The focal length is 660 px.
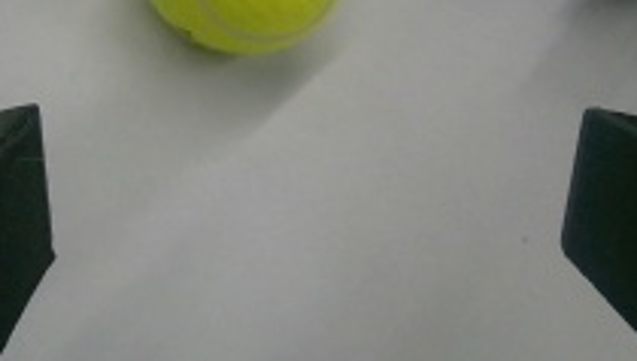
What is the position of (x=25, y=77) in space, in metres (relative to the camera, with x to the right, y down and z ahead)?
(-0.089, -0.031, 0.189)

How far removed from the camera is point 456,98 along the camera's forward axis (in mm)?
258

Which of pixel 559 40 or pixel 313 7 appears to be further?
pixel 559 40

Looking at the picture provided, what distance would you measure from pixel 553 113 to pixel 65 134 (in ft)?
0.627

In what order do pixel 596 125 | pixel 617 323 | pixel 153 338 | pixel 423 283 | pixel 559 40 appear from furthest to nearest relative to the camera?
pixel 559 40
pixel 617 323
pixel 423 283
pixel 153 338
pixel 596 125

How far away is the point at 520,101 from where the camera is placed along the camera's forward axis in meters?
0.271

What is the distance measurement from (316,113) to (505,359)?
0.327ft

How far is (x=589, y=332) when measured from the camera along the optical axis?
240 mm

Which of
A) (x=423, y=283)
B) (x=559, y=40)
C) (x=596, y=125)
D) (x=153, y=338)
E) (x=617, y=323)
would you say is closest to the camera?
(x=596, y=125)

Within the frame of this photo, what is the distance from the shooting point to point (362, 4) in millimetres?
257

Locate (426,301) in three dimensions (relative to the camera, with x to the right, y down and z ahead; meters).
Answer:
(0.033, 0.038, 0.218)

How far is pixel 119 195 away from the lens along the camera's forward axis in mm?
188

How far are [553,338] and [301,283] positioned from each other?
0.091 metres

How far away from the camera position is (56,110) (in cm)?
18.9

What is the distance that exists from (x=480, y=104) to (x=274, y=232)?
0.345ft

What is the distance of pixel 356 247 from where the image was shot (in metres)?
0.215

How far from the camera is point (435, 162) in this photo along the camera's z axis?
0.241 meters

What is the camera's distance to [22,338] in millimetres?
164

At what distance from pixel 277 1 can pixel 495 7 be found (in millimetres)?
141

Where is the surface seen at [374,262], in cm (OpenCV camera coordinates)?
(1.7, 2.6, 21.5)

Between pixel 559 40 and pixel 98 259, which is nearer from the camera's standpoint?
pixel 98 259

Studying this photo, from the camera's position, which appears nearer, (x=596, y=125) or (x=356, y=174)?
(x=596, y=125)

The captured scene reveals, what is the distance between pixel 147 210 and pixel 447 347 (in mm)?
102
